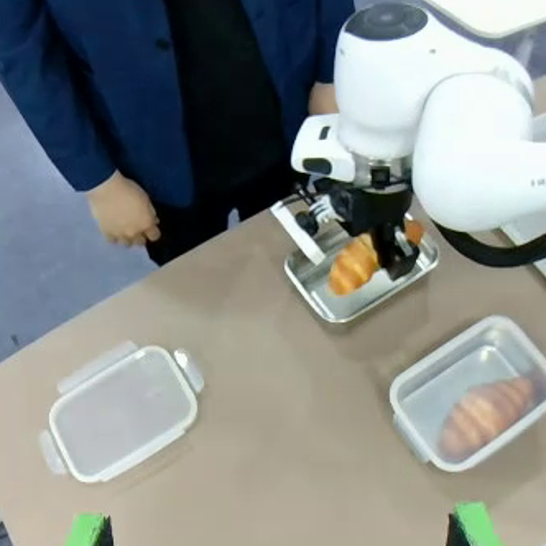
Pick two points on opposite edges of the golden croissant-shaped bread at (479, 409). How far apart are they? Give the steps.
True size ≈ 6.3 cm
Edge pixels: (467, 393), (499, 435)
Size in the image = √((499 - 467)² + (435 - 393)²) = 53 px
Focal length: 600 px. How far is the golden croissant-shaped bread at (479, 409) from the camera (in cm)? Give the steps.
Distance from the camera = focal length · true size / size in the image = 600 · 6.3 / 53 = 71.3 cm
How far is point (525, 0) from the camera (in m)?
1.055
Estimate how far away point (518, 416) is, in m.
0.677
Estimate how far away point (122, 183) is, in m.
0.771
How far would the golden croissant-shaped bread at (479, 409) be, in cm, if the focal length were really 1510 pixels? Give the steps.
Distance from the camera = focal length · true size / size in the image = 1510 · 6.3 / 53 = 179.5 cm
